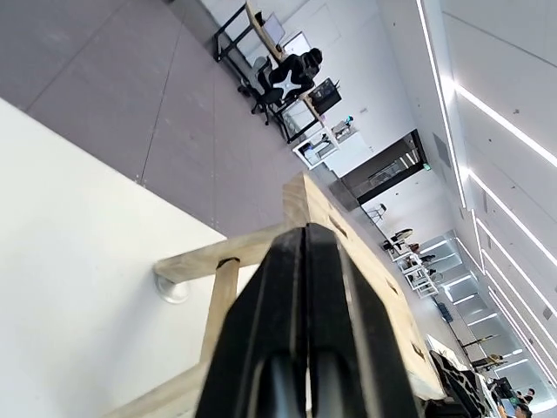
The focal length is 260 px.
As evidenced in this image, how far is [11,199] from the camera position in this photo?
261mm

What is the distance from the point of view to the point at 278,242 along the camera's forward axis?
0.08 m

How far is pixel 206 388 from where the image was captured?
5.6 cm

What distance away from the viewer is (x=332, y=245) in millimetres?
73
